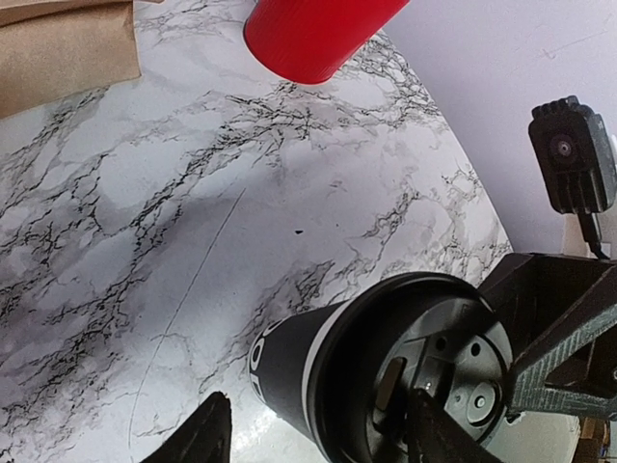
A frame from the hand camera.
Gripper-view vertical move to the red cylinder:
Up
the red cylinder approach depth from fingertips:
22.0 cm
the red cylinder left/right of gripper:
Left
